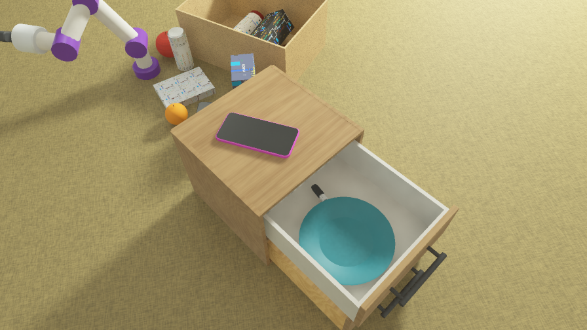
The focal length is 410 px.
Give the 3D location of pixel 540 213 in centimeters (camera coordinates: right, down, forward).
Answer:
(60.5, 11.8, 99.8)

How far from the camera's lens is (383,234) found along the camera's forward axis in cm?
81.9

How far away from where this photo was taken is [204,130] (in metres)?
0.85

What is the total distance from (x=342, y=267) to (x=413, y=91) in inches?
26.73

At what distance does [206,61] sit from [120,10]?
45.9cm

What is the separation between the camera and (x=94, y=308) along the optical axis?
2.881 feet

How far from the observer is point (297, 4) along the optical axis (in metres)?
1.30

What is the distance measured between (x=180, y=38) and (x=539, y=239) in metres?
1.09

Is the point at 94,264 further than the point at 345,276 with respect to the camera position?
Yes

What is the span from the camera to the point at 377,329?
2.776ft

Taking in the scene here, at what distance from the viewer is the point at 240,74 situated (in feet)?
3.45

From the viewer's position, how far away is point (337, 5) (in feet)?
4.93

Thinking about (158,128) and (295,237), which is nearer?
(295,237)

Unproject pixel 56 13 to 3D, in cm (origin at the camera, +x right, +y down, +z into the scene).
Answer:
(-87.1, -55.8, 149.8)

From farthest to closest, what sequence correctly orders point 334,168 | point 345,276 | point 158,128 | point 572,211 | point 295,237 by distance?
point 158,128
point 572,211
point 334,168
point 295,237
point 345,276

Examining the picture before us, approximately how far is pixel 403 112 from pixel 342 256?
1.855 ft

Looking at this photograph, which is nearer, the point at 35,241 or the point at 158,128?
the point at 35,241

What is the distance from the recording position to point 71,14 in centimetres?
105.8

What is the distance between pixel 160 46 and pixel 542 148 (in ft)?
3.82

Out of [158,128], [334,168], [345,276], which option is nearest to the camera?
[345,276]

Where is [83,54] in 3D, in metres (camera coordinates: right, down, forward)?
(-0.704, -0.372, 1.364)

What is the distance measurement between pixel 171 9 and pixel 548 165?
1.34 m

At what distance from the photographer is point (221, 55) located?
126.8cm
